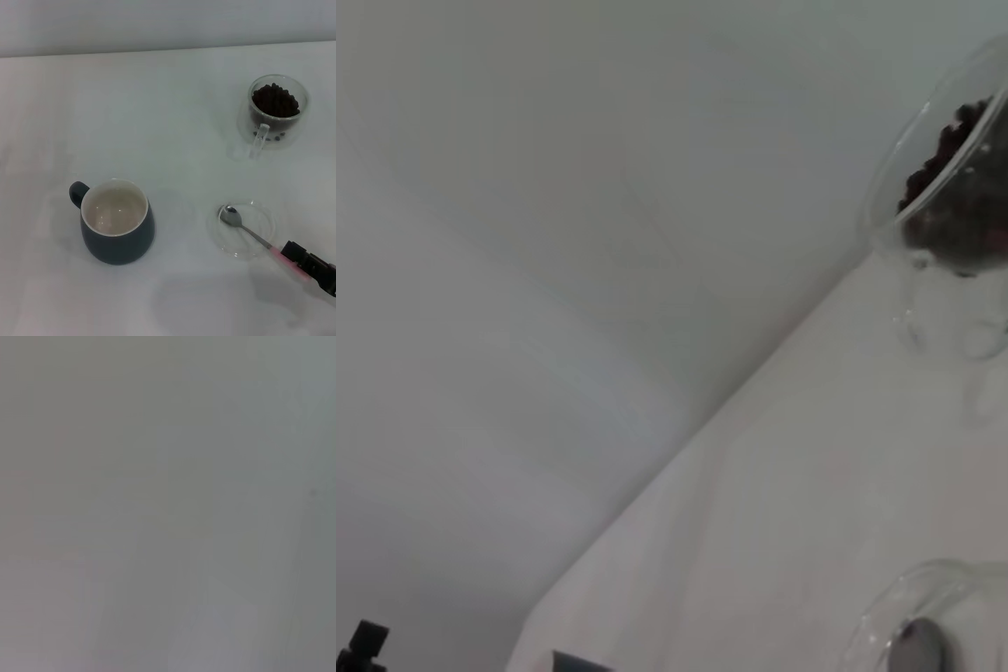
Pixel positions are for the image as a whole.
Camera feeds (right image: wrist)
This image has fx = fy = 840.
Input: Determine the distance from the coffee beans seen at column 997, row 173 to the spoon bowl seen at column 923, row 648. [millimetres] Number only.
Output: 163
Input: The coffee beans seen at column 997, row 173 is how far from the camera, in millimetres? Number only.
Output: 290
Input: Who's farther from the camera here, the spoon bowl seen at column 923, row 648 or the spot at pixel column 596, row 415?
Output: spot at pixel column 596, row 415
